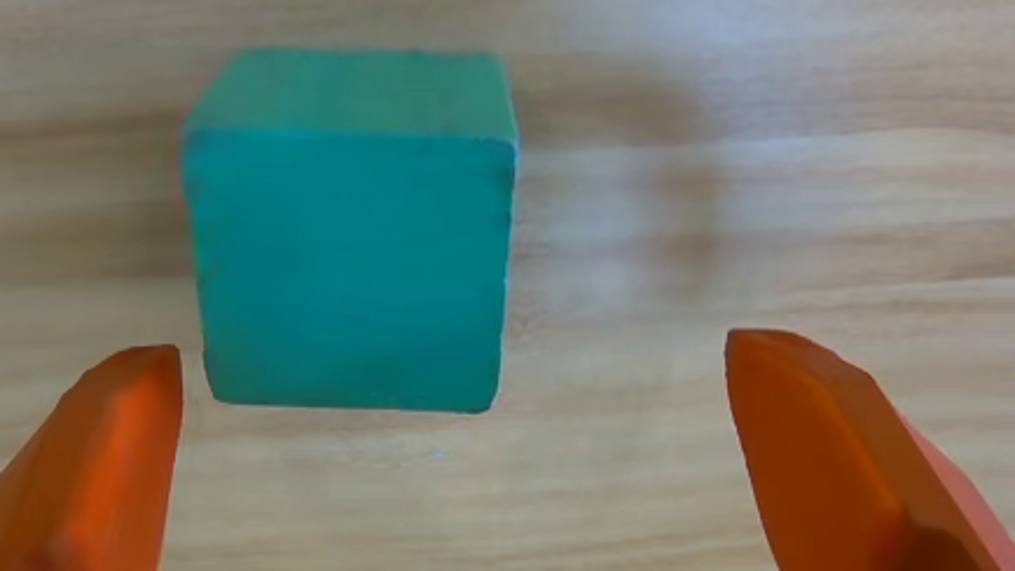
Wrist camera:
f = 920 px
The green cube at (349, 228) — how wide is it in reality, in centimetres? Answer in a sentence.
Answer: The physical width of the green cube at (349, 228) comes out to 4.0 cm.
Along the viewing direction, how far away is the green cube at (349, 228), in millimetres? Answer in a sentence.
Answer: The camera is separated from the green cube at (349, 228) by 115 mm.
